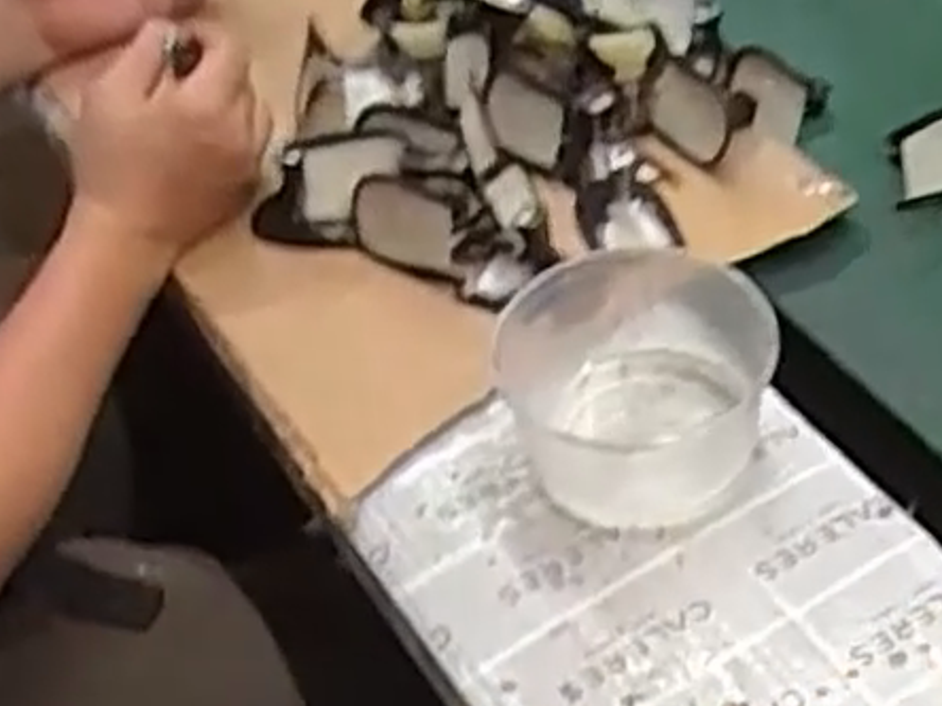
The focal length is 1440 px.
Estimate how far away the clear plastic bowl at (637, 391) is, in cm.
62.7
